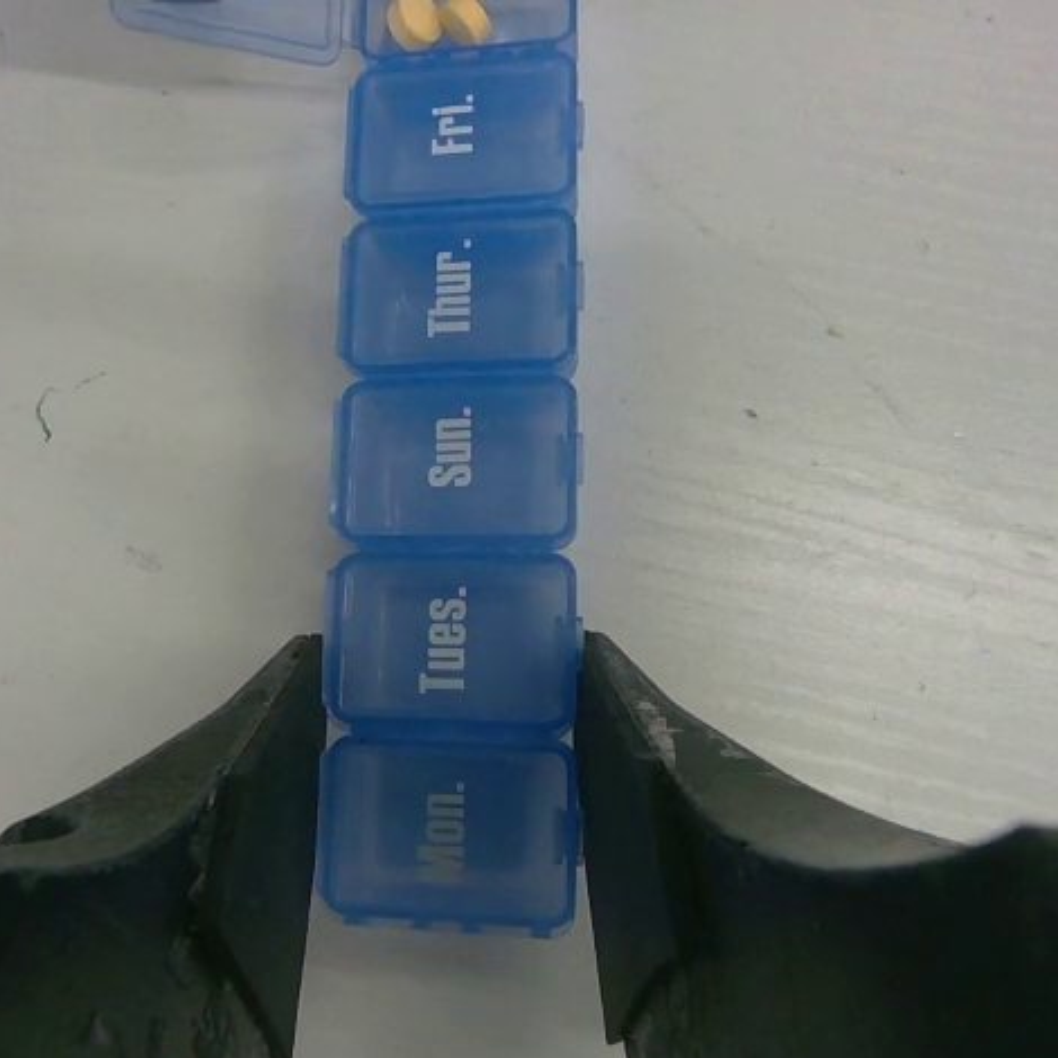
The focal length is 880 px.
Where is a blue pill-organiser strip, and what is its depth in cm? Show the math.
Position in the image: (437, 834)
Edges: (446, 920), (452, 745)
Size in the image = √((452 − 446)² + (920 − 745)²) = 175 px
Real size ≈ 2.6 cm
Distance = focal length × real size ÷ size in the image = 880 × 2.6 ÷ 175 = 13.1 cm
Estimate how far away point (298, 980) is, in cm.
11.4
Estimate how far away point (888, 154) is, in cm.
16.1
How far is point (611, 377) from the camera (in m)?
0.16
